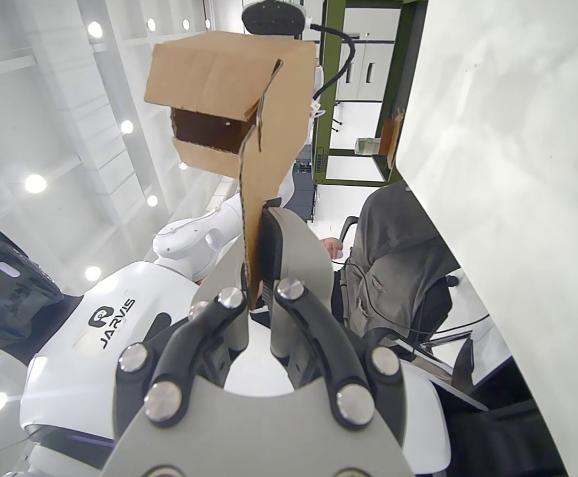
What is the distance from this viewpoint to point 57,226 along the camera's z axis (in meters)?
3.612

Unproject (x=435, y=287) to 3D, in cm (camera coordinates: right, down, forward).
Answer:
(39.2, 13.3, 70.6)

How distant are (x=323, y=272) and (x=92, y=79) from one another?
5.476 metres

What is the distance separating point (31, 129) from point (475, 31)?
4989mm

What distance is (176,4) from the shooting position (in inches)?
191.20

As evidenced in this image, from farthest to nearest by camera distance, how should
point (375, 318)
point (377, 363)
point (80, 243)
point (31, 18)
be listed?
point (80, 243) > point (31, 18) > point (375, 318) > point (377, 363)

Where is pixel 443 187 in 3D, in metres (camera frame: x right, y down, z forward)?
(0.262, -0.087, 0.439)

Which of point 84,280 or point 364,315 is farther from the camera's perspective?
point 84,280

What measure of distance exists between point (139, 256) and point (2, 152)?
267.8 cm

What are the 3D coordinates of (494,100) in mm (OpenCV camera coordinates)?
(259, -172, 309)

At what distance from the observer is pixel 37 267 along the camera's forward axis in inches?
16.07

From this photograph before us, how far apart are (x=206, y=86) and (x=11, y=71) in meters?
5.017

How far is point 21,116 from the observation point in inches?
115.80

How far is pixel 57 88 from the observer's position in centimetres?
320.0

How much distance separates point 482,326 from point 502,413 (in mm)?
197

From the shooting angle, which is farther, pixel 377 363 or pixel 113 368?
pixel 113 368

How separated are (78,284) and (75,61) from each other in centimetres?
356.7

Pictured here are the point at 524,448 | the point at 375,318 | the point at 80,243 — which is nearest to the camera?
the point at 524,448

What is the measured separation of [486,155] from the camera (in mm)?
332

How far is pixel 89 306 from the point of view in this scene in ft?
1.136

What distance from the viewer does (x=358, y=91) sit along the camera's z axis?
1.492m

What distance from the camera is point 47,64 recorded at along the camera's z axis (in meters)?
3.004

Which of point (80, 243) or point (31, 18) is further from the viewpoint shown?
point (80, 243)
